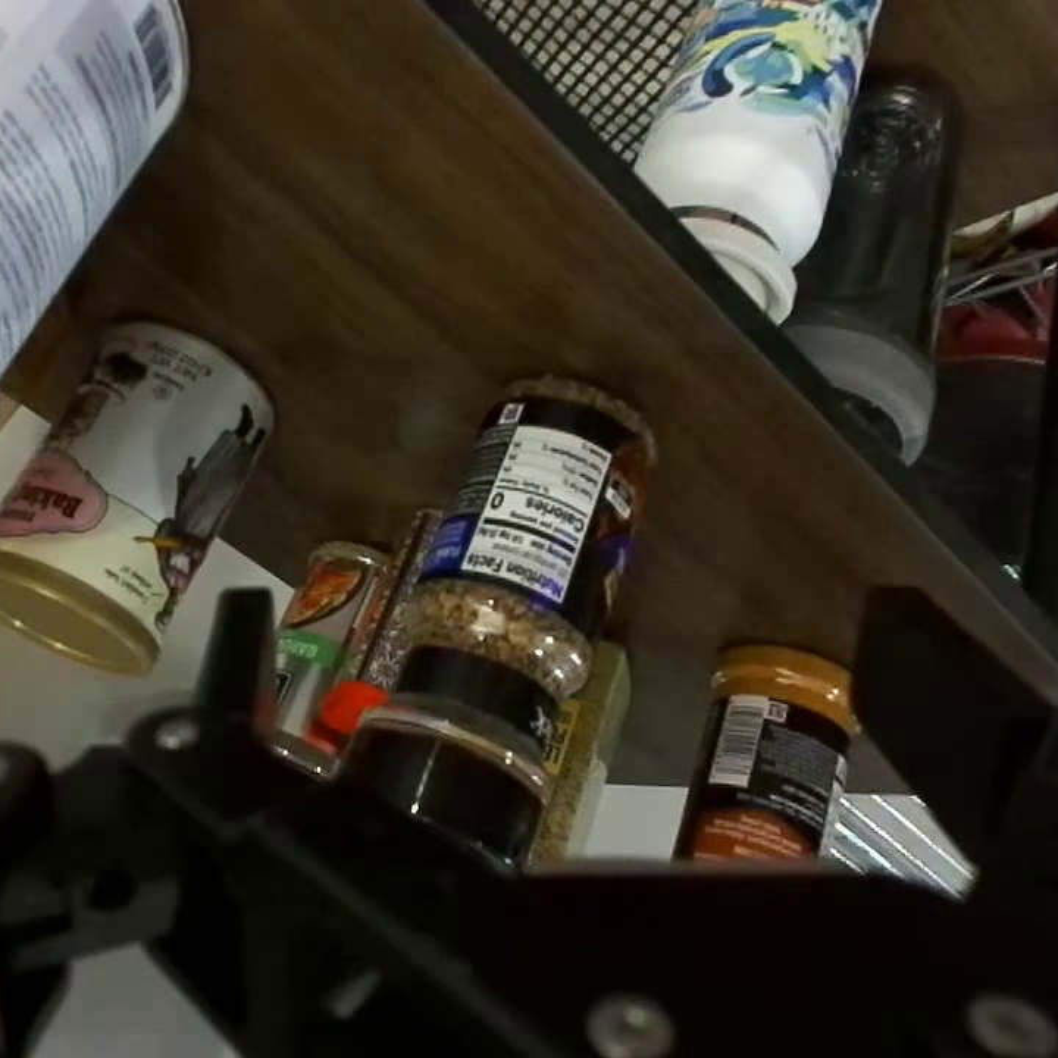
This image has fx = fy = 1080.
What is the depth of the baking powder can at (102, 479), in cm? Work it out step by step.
Actual span ~ 6.2 cm
Edges: (43, 441), (208, 549)
Apparent span = sqrt((208 - 43)**2 + (549 - 441)**2) = 197 px
Depth = focal length * actual span / apparent span = 1080 * 6.2 / 197 = 34.0 cm
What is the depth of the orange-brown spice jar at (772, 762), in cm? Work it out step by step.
Actual span ~ 4.9 cm
Edges: (701, 745), (845, 780)
Apparent span = sqrt((845 - 701)**2 + (780 - 745)**2) = 148 px
Depth = focal length * actual span / apparent span = 1080 * 4.9 / 148 = 35.8 cm
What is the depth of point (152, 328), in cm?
35.9
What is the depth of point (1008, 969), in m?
0.073
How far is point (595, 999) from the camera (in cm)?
7.1
